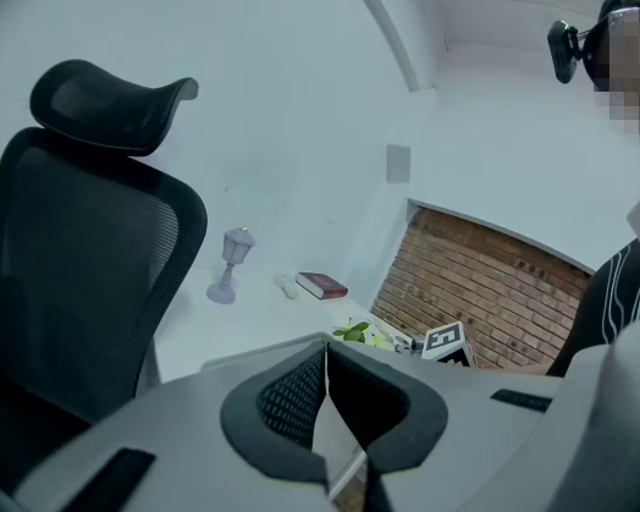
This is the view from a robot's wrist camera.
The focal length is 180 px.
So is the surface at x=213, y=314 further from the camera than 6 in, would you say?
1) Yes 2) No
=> 1
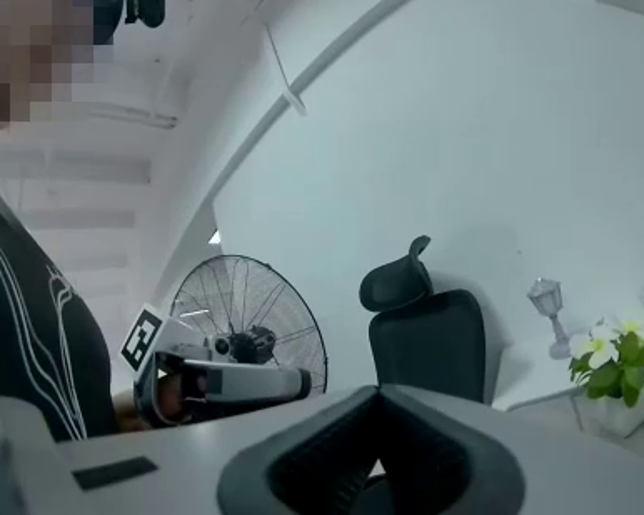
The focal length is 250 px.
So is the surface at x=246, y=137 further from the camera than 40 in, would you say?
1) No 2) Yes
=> 2
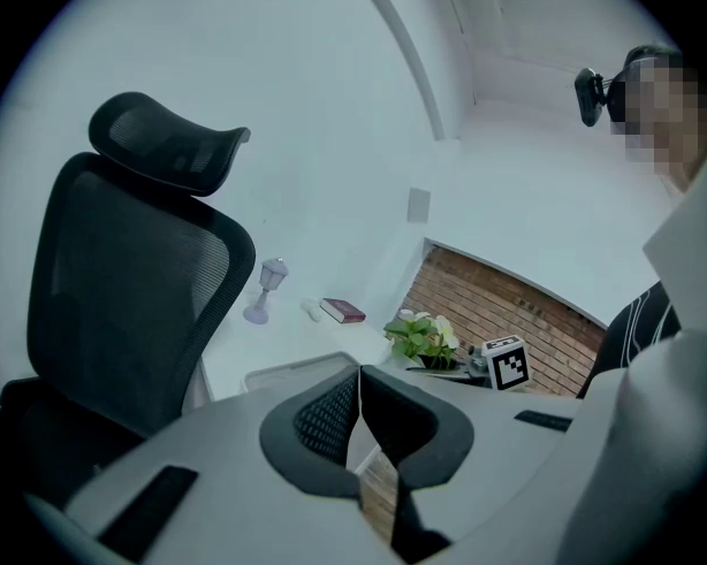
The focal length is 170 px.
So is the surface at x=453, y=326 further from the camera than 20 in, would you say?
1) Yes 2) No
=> 1
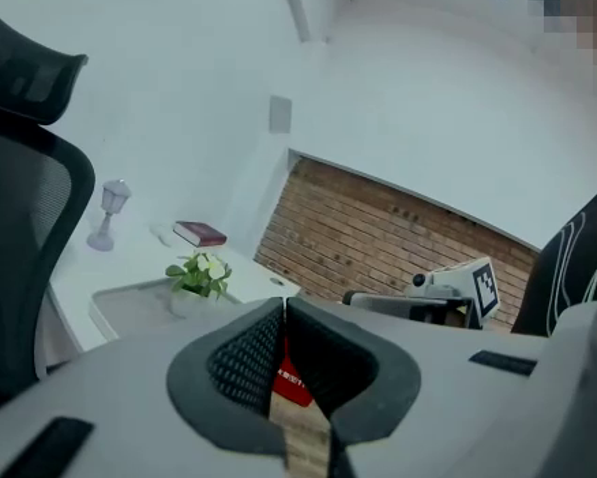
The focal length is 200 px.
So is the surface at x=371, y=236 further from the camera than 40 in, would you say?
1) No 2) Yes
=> 2
